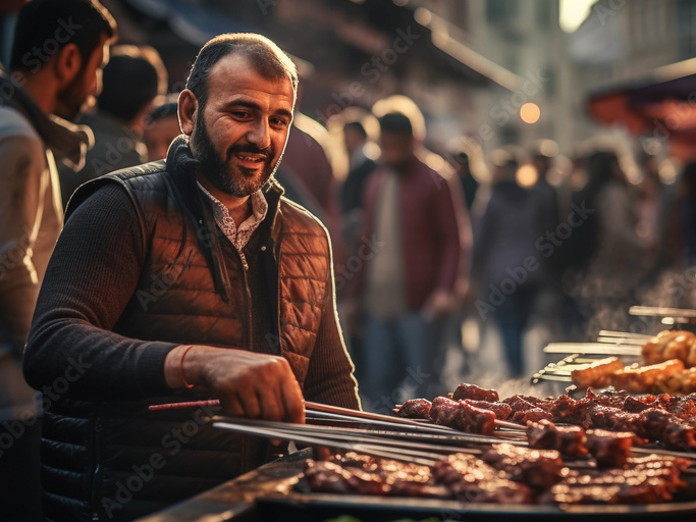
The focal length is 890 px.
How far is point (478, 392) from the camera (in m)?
3.451
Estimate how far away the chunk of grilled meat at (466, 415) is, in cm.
287.1
